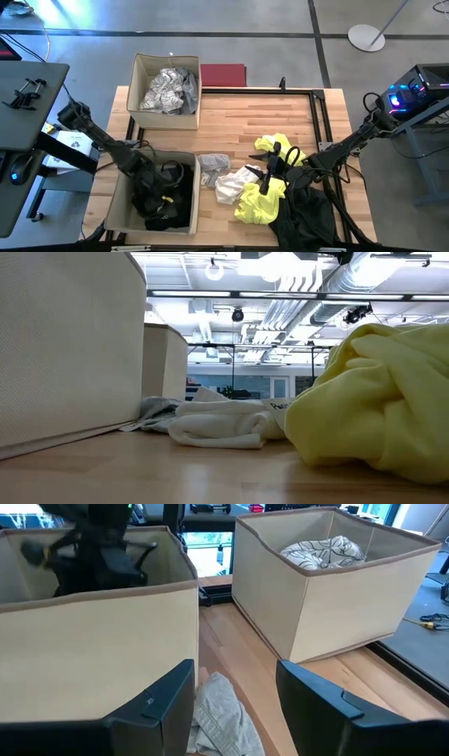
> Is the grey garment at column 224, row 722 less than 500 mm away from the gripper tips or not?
yes
